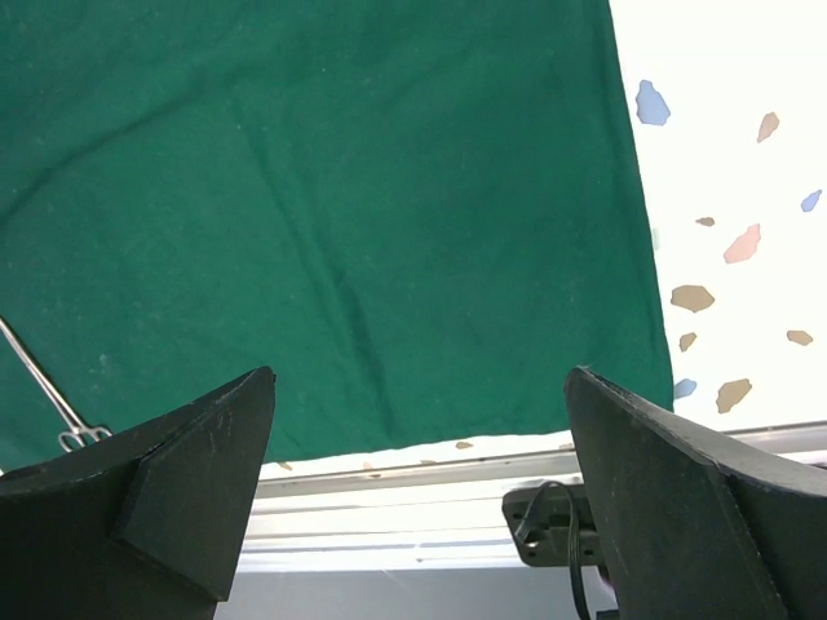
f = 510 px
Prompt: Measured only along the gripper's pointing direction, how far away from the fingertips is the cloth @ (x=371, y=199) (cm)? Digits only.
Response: 13.8

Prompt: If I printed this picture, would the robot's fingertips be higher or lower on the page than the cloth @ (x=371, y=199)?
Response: lower

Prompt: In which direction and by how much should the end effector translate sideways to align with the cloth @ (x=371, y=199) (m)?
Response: 0.027 left

